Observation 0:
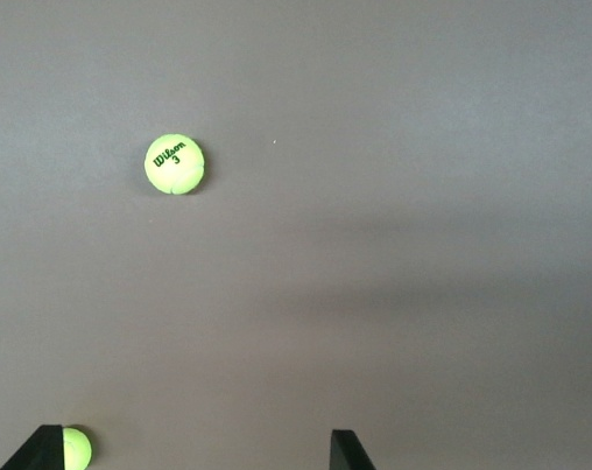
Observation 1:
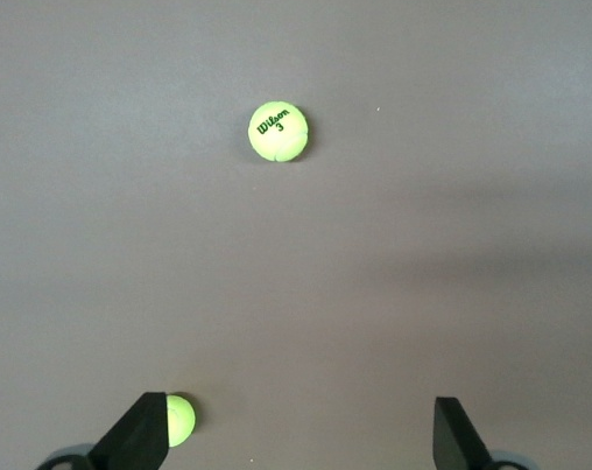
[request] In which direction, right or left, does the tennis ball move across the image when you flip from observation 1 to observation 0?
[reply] left
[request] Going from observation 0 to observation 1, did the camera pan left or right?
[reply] left
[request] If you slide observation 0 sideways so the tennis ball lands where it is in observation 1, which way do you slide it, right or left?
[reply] right
